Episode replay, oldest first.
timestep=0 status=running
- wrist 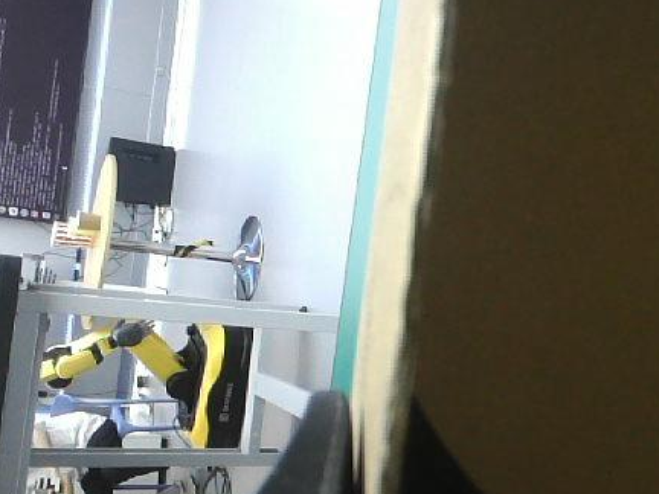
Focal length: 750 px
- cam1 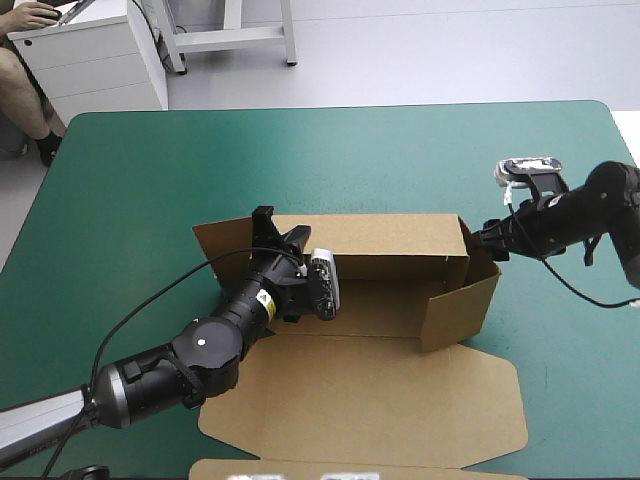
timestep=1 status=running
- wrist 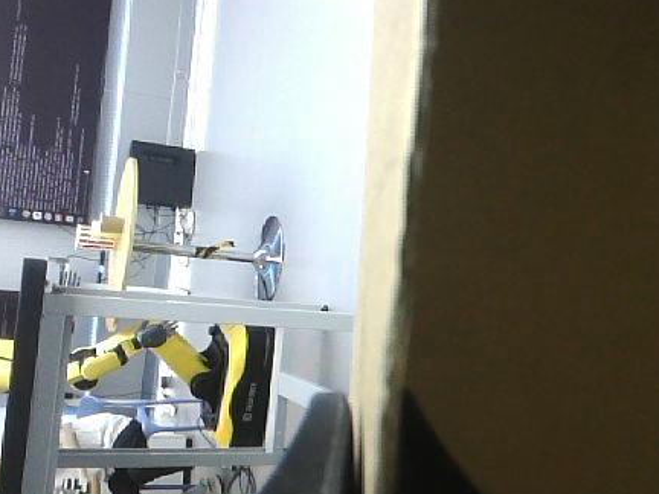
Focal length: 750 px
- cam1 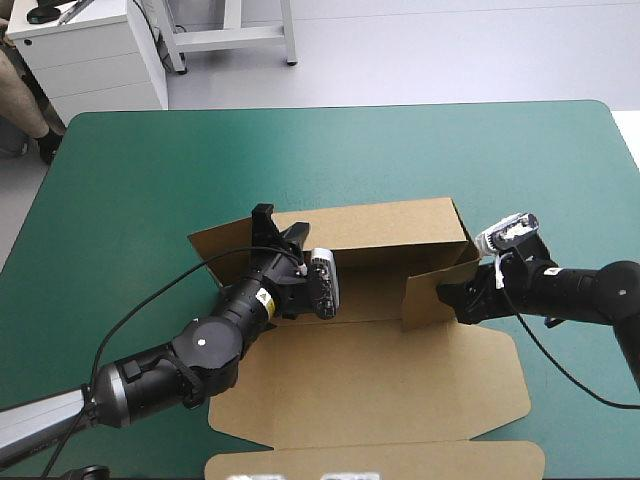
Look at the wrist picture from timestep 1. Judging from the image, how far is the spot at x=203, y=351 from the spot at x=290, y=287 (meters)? 0.62 metres
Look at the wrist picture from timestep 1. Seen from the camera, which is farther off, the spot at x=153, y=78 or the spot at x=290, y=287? the spot at x=153, y=78
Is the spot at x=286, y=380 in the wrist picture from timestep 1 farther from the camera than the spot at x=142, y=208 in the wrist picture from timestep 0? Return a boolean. false
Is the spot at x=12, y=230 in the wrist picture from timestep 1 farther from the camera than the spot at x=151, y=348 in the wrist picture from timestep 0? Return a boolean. true
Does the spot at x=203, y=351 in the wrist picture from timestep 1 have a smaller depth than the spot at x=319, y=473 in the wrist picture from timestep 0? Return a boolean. false
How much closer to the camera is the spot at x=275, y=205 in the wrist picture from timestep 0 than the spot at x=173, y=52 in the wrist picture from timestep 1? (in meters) 1.97 metres
